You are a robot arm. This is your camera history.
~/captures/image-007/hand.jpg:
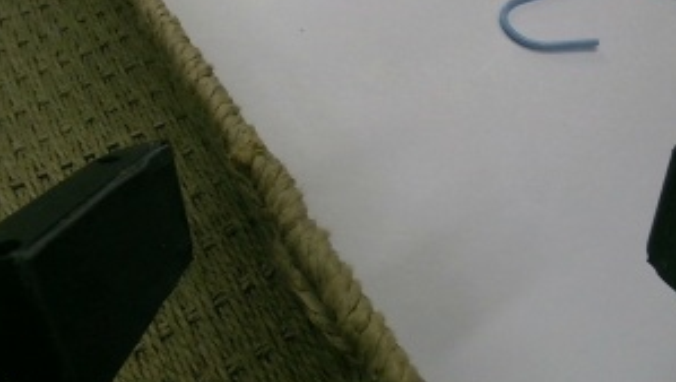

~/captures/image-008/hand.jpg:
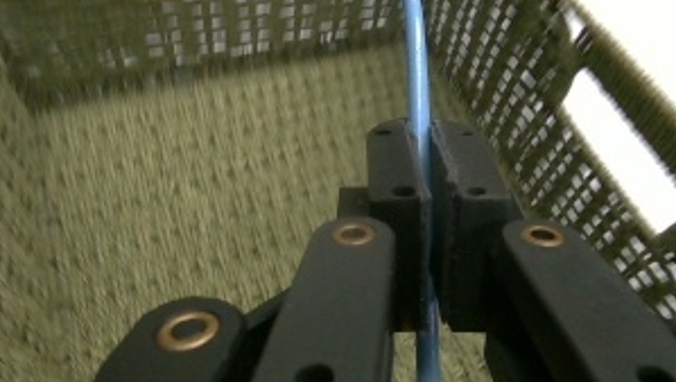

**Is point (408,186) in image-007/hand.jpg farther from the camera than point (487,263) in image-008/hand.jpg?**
yep

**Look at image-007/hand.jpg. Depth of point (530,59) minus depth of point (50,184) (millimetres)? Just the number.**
37

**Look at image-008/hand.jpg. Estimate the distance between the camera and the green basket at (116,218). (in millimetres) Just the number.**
258

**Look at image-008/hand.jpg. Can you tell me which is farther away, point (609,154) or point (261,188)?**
point (609,154)

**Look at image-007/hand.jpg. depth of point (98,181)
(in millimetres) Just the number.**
78

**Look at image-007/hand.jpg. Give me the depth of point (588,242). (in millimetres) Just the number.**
207

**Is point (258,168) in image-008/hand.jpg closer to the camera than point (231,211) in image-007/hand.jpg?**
nope

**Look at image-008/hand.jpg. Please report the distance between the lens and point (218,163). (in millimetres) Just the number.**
276

